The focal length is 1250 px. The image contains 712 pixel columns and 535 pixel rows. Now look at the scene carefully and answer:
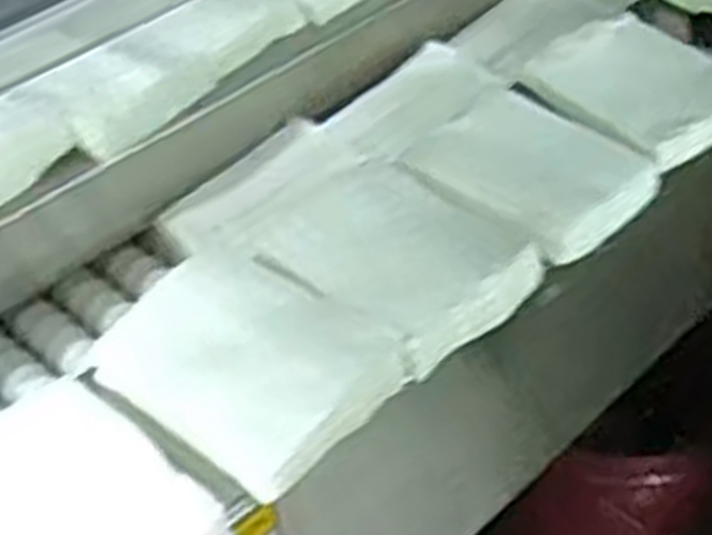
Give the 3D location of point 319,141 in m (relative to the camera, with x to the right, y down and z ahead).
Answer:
(-0.019, -0.066, 0.663)

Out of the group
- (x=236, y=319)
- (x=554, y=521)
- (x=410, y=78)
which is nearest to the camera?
(x=236, y=319)

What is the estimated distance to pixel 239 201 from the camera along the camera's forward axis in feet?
2.113

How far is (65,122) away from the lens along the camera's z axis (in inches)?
23.50

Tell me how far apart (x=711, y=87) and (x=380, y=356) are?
0.230 metres

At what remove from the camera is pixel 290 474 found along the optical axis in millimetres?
457

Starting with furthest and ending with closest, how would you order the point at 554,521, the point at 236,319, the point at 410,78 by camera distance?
the point at 554,521, the point at 410,78, the point at 236,319

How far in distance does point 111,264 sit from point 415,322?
22.9 cm

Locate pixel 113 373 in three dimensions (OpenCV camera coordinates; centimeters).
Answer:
(-9.3, 4.1, 49.3)

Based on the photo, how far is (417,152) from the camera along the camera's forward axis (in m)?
0.566

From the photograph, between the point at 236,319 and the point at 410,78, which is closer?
the point at 236,319

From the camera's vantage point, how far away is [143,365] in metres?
0.492

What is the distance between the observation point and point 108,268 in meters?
0.655

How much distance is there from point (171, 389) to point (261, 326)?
0.137 feet

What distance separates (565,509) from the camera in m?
1.214

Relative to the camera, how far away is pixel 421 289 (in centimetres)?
49.8

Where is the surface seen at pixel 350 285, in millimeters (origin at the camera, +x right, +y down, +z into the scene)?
(-2, 8, 505)

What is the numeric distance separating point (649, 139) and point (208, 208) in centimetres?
22.6

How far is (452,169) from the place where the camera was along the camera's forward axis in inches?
21.74

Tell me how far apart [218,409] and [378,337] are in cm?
6.6

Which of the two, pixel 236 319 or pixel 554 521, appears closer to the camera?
pixel 236 319

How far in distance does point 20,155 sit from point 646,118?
288 millimetres
